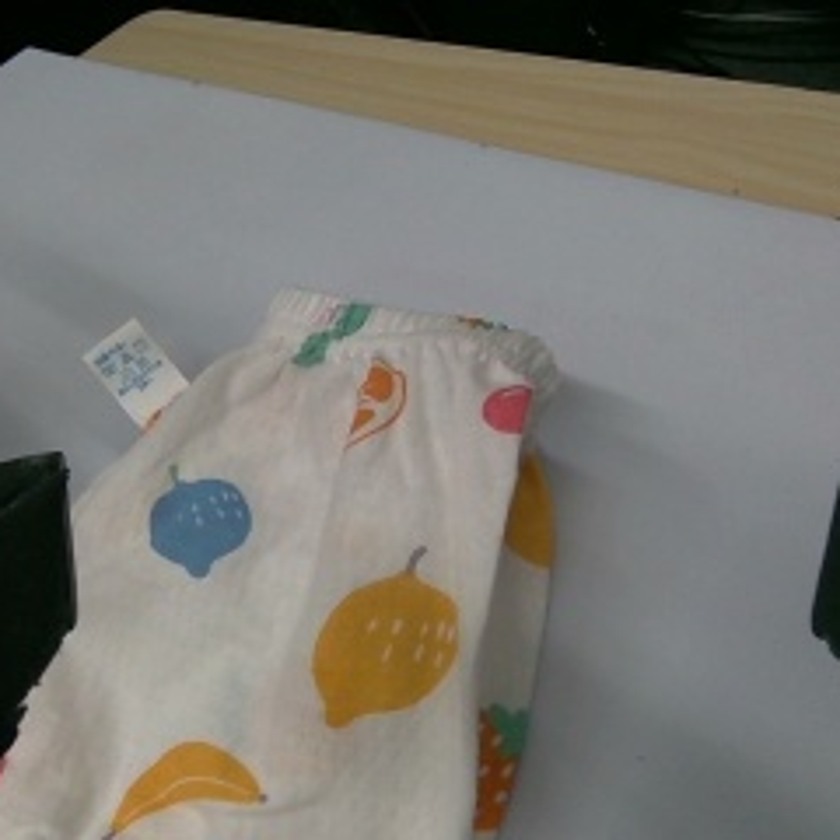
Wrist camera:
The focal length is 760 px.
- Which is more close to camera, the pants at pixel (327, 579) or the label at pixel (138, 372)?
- The pants
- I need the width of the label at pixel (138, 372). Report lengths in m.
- About 0.021 m
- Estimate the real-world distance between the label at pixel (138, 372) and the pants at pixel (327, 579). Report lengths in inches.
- About 4.3 in
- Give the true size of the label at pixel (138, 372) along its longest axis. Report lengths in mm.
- About 31 mm
